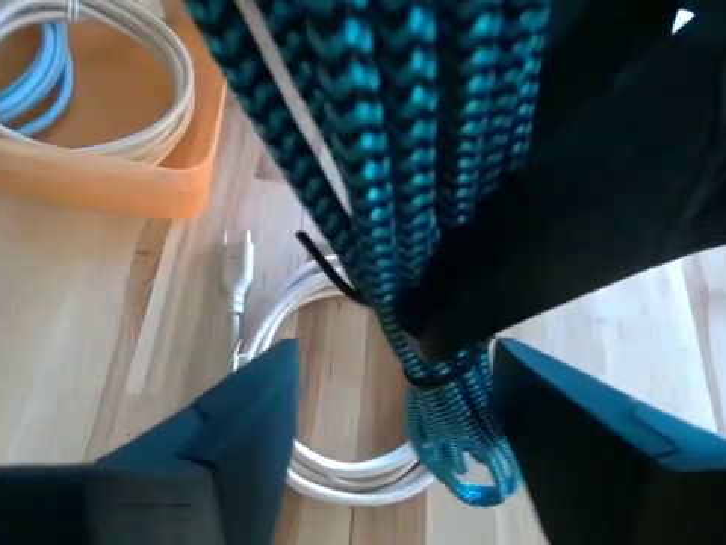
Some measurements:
From where this photo was taken, how far away is the surface at (43, 103) in inches?
Answer: 12 inches
Is the surface at (235, 501) at less than 5 inches from the camera? Write 1 for yes and 0 for no.
Answer: 1
Which is closer to where the photo was taken from, the surface at (68, 170) or the surface at (486, 205)?
Answer: the surface at (486, 205)
